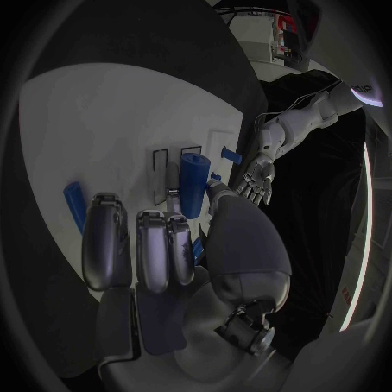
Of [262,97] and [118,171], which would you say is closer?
[118,171]

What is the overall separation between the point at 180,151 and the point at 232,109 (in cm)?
17.2

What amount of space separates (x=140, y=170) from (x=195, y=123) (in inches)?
3.77

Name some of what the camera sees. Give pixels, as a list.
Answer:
- upright blue cylinder (191, 185)
- short blue pin (74, 206)

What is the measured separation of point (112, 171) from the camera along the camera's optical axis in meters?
0.092

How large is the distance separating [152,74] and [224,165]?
0.737ft

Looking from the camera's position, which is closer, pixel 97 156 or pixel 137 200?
pixel 97 156

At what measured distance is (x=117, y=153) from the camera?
3.57 inches

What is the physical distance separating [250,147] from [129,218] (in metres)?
0.499

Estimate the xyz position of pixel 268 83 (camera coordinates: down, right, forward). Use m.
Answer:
(-1.019, 0.819, 0.927)

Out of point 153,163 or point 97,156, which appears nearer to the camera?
point 97,156

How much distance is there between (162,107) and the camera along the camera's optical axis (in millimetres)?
111

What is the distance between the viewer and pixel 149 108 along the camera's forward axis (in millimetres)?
100

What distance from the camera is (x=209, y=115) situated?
0.577 ft

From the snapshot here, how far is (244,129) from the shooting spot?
32.8cm

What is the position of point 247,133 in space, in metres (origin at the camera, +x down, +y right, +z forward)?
(-0.176, 0.180, 0.365)

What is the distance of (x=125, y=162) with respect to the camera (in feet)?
0.330

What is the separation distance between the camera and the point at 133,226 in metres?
0.132
